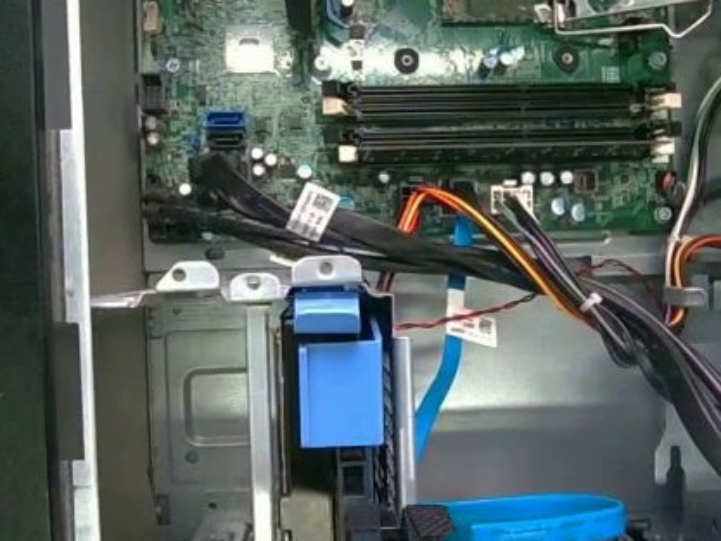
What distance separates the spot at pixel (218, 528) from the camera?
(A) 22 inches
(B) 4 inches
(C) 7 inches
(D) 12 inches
D
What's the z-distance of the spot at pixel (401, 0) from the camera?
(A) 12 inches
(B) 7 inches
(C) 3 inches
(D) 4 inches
A
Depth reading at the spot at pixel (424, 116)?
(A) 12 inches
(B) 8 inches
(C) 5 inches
A
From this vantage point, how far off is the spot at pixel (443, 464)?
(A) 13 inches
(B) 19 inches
A
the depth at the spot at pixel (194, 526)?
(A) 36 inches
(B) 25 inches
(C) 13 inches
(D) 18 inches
C
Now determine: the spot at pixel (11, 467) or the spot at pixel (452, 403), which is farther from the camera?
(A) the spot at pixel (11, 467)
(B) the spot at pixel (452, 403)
B
